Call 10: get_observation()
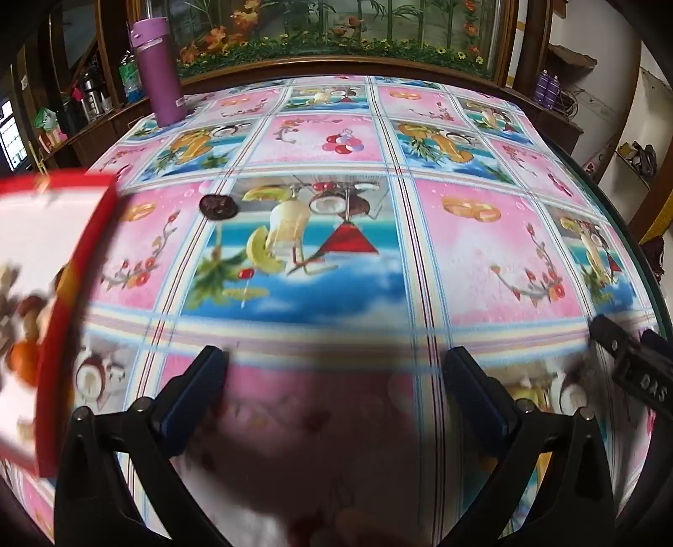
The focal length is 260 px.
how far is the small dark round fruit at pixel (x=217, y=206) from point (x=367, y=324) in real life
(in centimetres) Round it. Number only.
12
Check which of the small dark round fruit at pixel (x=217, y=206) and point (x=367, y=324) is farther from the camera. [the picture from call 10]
small dark round fruit at pixel (x=217, y=206)
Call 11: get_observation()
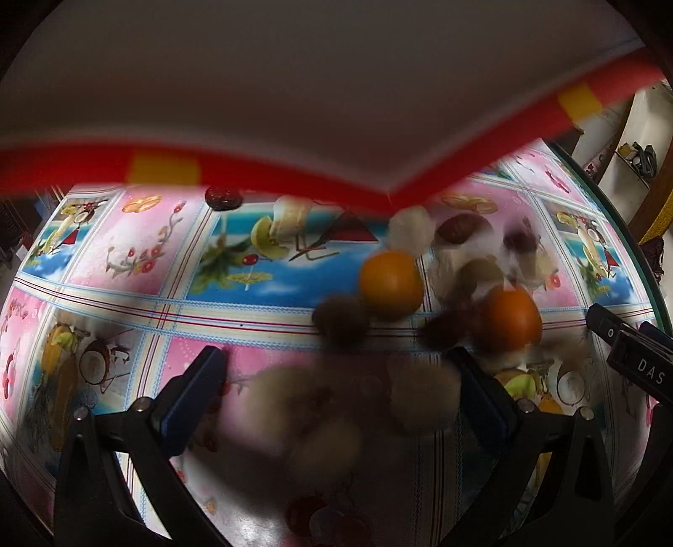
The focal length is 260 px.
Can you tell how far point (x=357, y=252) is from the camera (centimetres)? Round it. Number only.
15
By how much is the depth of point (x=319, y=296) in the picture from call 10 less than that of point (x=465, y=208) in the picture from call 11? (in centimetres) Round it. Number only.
4
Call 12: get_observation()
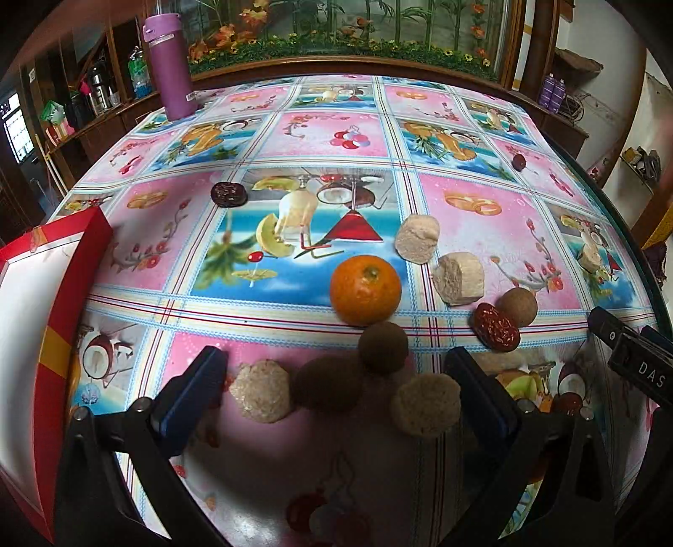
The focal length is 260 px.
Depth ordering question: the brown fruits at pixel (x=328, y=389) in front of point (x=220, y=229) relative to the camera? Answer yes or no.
Yes
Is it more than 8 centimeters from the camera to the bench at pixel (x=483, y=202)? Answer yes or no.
Yes
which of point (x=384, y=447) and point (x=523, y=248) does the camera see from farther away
point (x=523, y=248)
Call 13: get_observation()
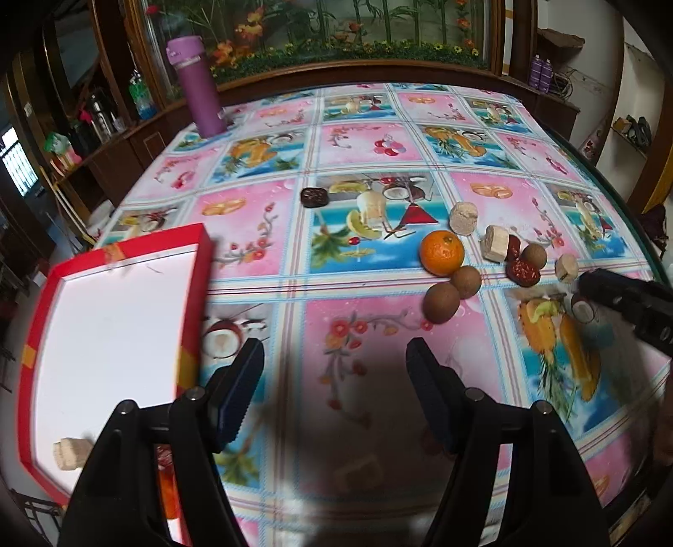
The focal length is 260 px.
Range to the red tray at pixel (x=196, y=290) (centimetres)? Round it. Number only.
17
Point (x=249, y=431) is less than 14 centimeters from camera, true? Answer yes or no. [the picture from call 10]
Yes
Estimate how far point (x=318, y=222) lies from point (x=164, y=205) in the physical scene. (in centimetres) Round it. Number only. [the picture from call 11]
14
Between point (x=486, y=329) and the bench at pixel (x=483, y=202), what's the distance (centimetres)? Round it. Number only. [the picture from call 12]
12
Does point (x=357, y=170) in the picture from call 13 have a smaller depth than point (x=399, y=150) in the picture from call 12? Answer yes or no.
No
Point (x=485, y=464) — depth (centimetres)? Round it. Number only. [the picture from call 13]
4
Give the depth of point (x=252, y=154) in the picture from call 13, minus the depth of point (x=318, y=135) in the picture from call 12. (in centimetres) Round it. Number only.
8
